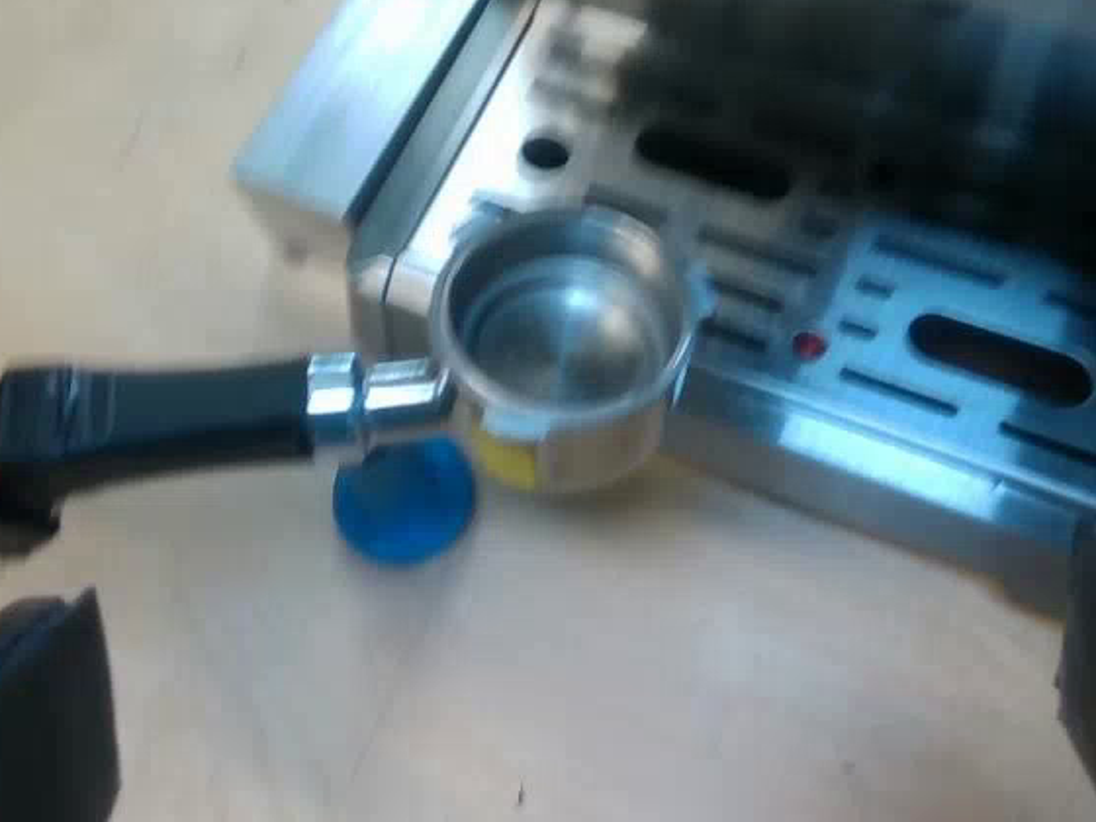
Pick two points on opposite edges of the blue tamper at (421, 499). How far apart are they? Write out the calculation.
True span ≈ 5.1 cm
Endpoints: (333, 519), (475, 488)
Apparent span = √((475 − 333)² + (519 − 488)²) = 145 px
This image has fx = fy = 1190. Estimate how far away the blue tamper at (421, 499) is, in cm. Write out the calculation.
Depth = focal length × true span ÷ apparent span = 1190 × 5.1 ÷ 145 = 41.9 cm
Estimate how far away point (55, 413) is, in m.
0.277
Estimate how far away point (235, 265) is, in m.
0.482
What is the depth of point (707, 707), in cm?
39.0
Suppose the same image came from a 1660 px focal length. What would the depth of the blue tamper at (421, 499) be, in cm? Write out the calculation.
Depth = focal length × true span ÷ apparent span = 1660 × 5.1 ÷ 145 = 58.4 cm
